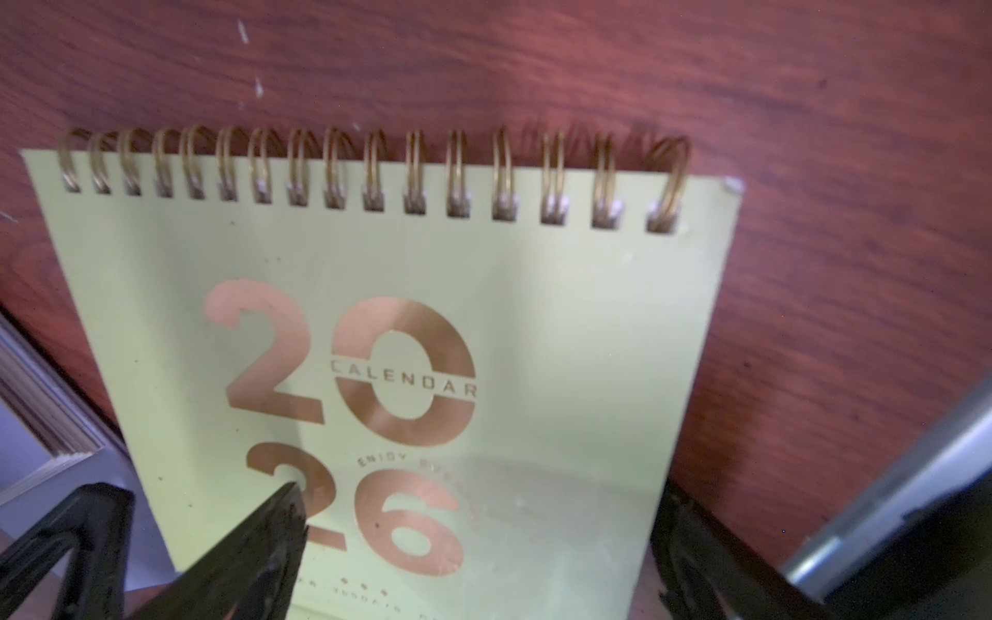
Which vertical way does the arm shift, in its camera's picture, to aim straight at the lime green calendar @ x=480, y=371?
The answer is up.

